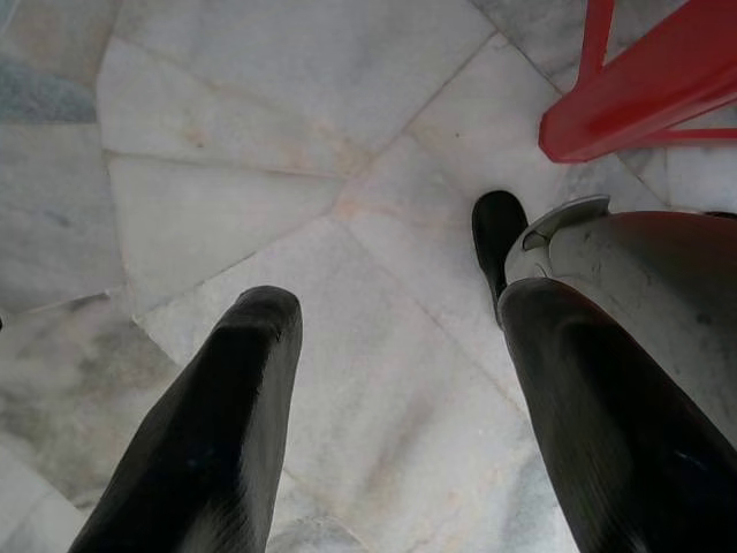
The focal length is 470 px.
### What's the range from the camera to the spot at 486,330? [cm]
It's 64.6 centimetres away.

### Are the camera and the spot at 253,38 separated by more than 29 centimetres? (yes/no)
yes

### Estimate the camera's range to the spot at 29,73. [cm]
Roughly 65.1 centimetres from the viewpoint.

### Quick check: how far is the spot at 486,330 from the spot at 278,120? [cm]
Roughly 40.2 centimetres in a straight line.

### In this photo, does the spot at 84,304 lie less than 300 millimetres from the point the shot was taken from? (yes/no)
no

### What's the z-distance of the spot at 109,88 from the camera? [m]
0.643 metres.

